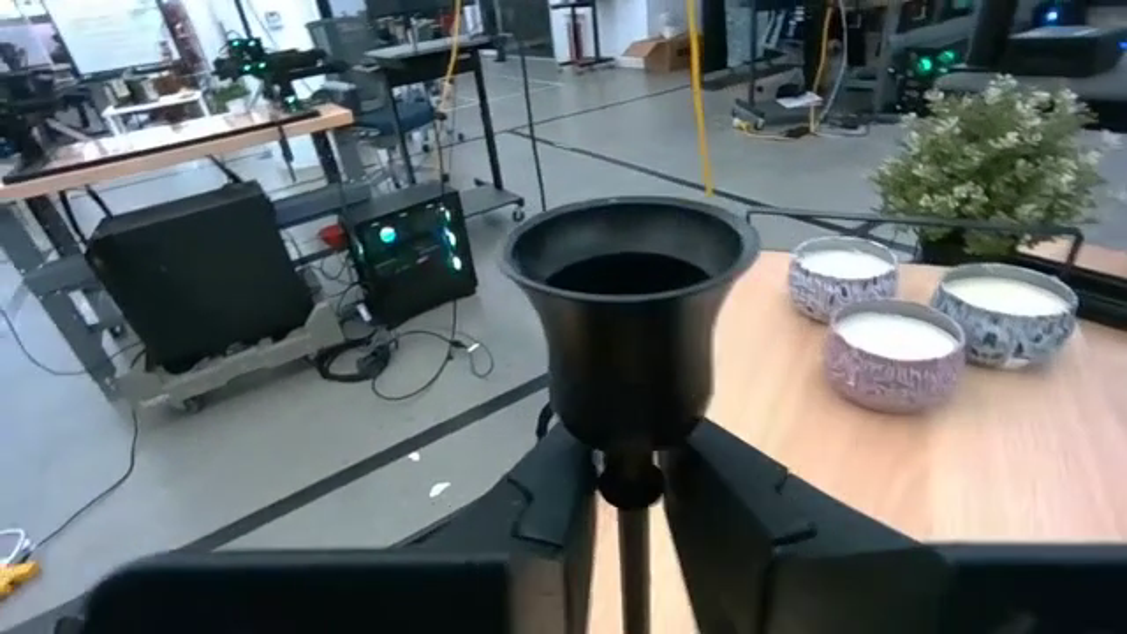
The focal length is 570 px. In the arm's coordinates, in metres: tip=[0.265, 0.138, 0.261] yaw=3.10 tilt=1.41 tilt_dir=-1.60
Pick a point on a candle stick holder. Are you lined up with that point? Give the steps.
Candle stick holder: pixel (622, 309)
Going straight down, the gripper lands at: (620, 422)
Gap right in the image ≈ 0.000 m
Gap up in the image ≈ -0.022 m (measured parallel to the ground, though from here the point appears above the landing spot)
Image right, in the arm's axes = (cos(yaw), sin(yaw)) = (cos(3.10), sin(3.10)) = (-0.999, 0.042)
Image up, in the arm's axes = (-sin(yaw), cos(yaw)) = (-0.042, -0.999)
Move = gap right · image right + gap up · image up = 0.000 · (-0.999, 0.042) + (-0.022) · (-0.042, -0.999) = (0.001, 0.022) m
Goal = tip + move = (0.265, 0.138) + (0.001, 0.022) = (0.266, 0.160) m
Length of the move = √(0.001² + 0.022²) = 0.022 m
Lined up (within 0.02 m)? 0.022 ≥ 0.02, so no
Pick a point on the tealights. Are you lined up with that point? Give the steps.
Tealights: pixel (900, 349)
Going straight down, the gripper lands at: (620, 422)
Gap right in the image ≈ 0.143 m
Gap up in the image ≈ 0.144 m
Image right, in the arm's axes = (cos(yaw), sin(yaw)) = (cos(3.10), sin(3.10)) = (-0.999, 0.042)
Image up, in the arm's axes = (-sin(yaw), cos(yaw)) = (-0.042, -0.999)
Move = gap right · image right + gap up · image up = 0.143 · (-0.999, 0.042) + 0.144 · (-0.042, -0.999) = (-0.149, -0.138) m
Goal = tip + move = (0.265, 0.138) + (-0.149, -0.138) = (0.116, 0.000) m
Length of the move = √((-0.149)² + (-0.138)²) = 0.203 m
Lined up (within 0.02 m)? 0.203 ≥ 0.02, so no
